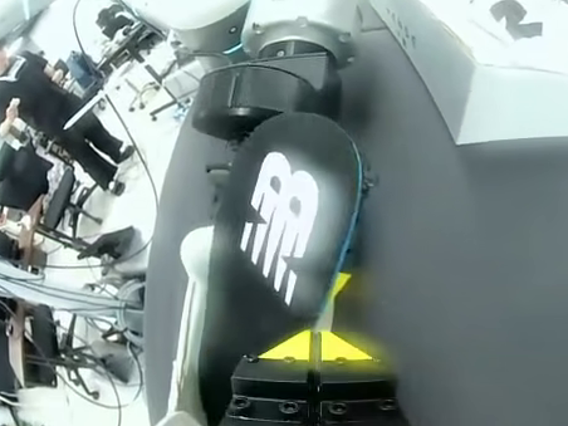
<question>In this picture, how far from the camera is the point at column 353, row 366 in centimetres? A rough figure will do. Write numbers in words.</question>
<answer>eight centimetres</answer>
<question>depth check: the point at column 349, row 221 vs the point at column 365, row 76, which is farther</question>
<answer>the point at column 365, row 76</answer>
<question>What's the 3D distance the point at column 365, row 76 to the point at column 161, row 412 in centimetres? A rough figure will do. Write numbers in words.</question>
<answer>forty-eight centimetres</answer>
